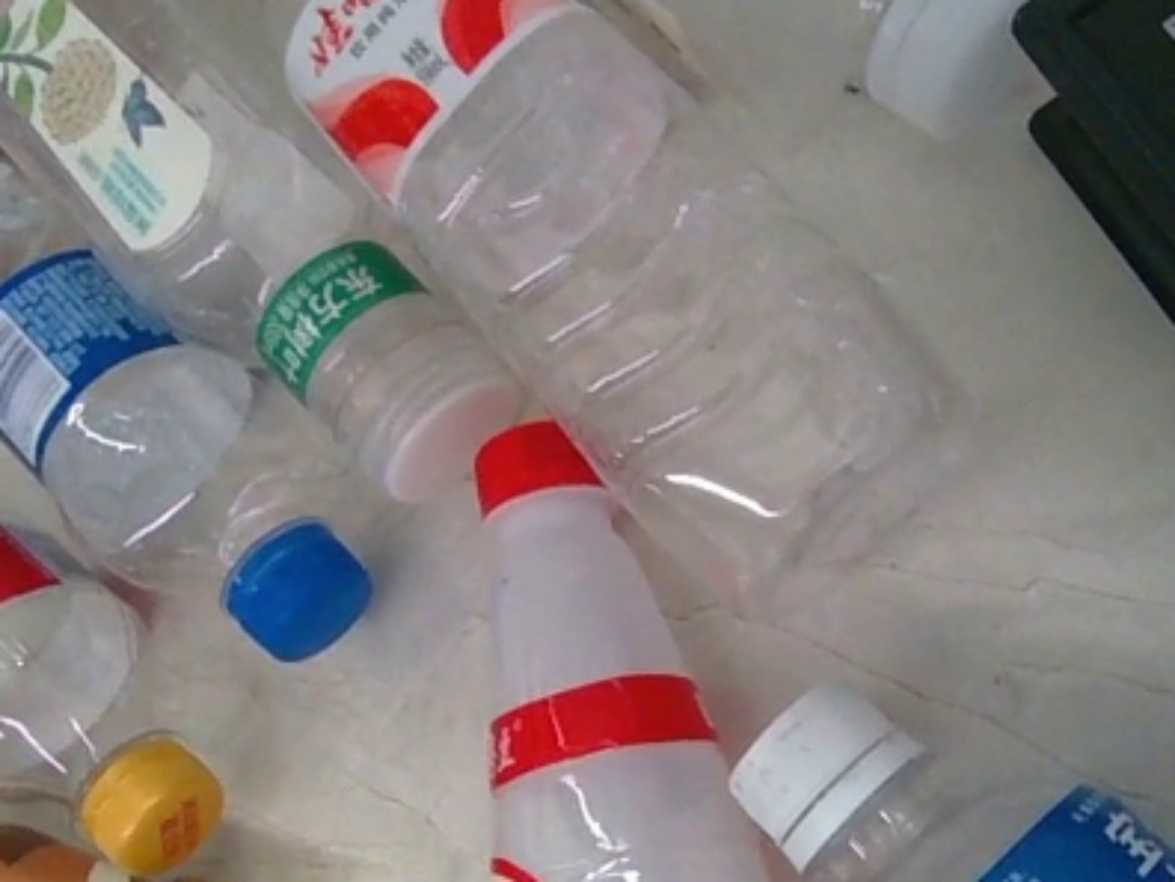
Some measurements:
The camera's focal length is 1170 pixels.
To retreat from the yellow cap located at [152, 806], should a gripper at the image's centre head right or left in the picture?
right
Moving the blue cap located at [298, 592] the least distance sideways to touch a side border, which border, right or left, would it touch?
left
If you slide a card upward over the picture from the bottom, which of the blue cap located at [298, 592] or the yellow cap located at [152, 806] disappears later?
the blue cap
